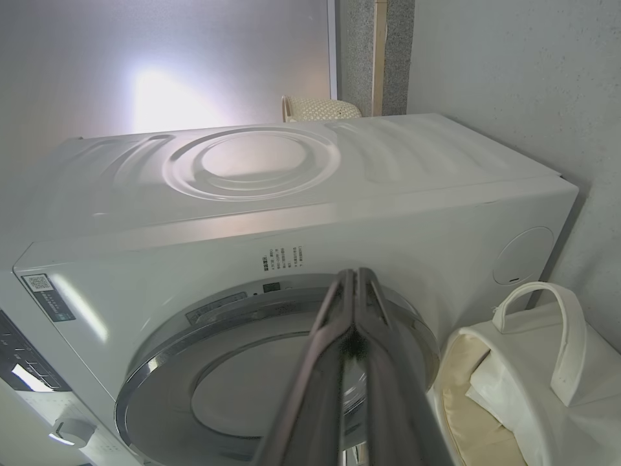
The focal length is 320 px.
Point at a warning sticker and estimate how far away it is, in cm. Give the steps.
Location: (281, 257)
Edge pixels: (261, 260), (303, 255)
Span in the image = sqrt((303 - 261)^2 + (260 - 255)^2) = 42 px
Real span: about 4.4 cm
Distance = focal length * real span / span in the image = 320 * 4.4 / 42 = 33.5 cm
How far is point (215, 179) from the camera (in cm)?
41.2
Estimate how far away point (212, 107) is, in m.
1.016
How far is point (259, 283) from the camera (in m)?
0.346
